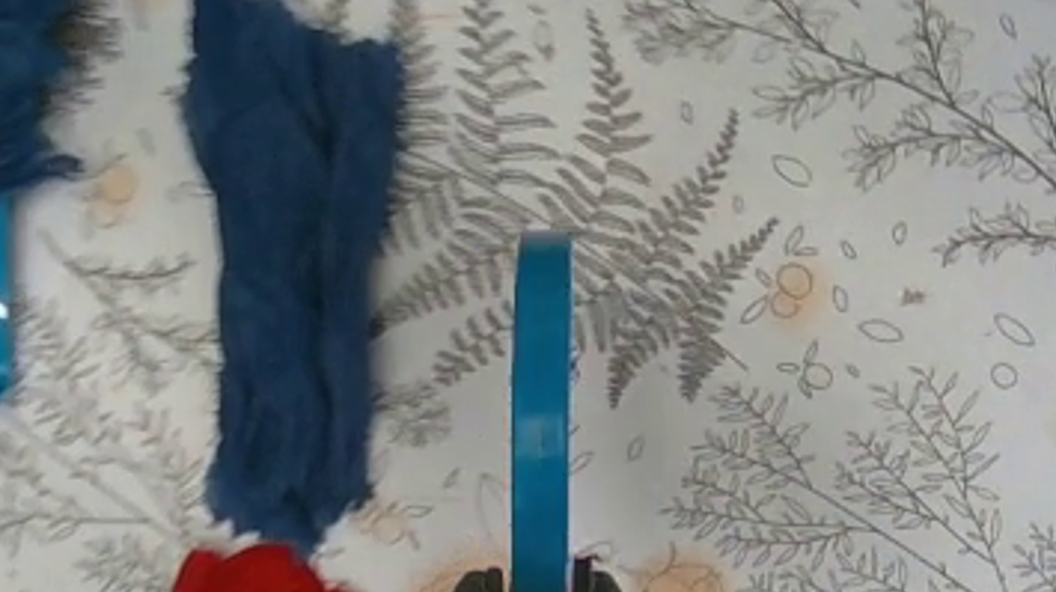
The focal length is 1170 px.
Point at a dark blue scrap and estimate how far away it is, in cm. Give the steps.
Position in the image: (290, 105)
Edge pixels: (263, 534), (296, 20)
Span in pixels = √((296 − 263)² + (534 − 20)²) = 515 px
Physical span ≈ 13.1 cm
Depth = focal length × physical span / span in pixels = 1170 × 13.1 / 515 = 29.8 cm
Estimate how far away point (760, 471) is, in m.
0.30
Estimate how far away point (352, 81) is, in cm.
29.0
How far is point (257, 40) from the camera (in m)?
0.29
